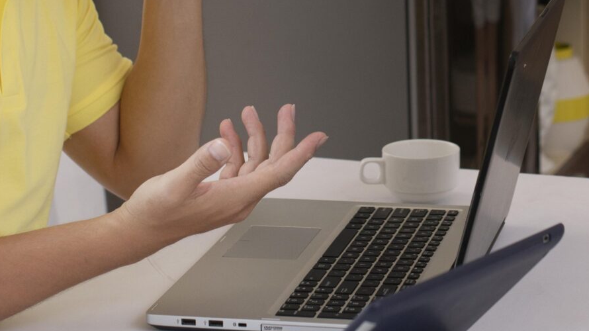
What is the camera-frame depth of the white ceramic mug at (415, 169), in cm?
156.9
